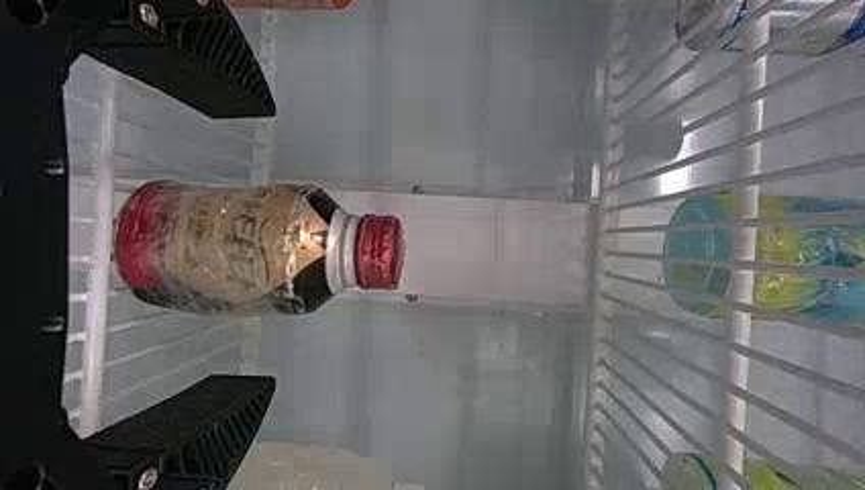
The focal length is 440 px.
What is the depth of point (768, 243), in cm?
19.0
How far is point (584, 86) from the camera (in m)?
0.370
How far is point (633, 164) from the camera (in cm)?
33.9
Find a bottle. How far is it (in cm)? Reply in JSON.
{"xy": [247, 250], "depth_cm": 19.3}
